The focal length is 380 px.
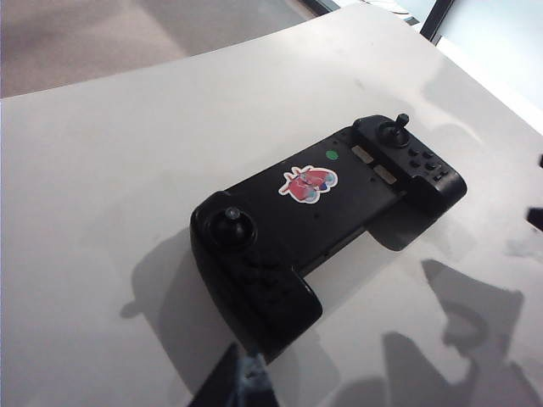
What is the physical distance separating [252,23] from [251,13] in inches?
2.75

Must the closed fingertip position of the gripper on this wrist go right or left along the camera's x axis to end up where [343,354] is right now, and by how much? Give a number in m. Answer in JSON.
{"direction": "right", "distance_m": 0.053}

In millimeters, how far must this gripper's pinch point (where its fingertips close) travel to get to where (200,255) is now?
169

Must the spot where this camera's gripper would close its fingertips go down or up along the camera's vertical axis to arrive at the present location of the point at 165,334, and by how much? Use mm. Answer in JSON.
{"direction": "down", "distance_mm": 45}

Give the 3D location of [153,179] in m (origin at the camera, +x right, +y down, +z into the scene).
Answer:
(-0.100, -0.020, 0.309)

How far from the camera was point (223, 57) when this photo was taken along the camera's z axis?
414 millimetres

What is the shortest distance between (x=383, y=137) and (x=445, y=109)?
154 millimetres

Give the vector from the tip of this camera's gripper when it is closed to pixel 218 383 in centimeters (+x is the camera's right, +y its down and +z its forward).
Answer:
(-0.3, 0.0, -1.4)

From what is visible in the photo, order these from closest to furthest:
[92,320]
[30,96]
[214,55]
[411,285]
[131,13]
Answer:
[92,320] → [411,285] → [30,96] → [214,55] → [131,13]

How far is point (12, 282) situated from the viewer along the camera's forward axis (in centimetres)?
24.4

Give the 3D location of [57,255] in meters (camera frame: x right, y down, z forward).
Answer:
(-0.148, 0.034, 0.259)

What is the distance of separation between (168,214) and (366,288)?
0.531 ft

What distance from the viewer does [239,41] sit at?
1587mm

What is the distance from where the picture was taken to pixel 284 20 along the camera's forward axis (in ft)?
5.702

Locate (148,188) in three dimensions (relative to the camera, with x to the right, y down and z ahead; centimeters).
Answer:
(-10.2, -1.3, 30.4)

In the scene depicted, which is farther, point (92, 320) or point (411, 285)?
point (411, 285)

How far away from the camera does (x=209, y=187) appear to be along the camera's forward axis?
1.034 feet

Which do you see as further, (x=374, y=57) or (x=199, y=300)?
(x=374, y=57)

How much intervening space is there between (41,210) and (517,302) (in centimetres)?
37.3

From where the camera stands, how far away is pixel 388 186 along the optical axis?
12.50 inches

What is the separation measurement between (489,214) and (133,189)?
0.319m

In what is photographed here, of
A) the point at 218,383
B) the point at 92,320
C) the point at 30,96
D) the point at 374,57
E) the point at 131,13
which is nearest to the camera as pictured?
the point at 218,383

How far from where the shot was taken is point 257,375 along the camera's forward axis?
8.3cm

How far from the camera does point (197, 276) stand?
0.888 ft

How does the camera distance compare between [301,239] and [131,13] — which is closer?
[301,239]

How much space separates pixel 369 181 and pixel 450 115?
0.187m

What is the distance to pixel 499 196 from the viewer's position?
14.99 inches
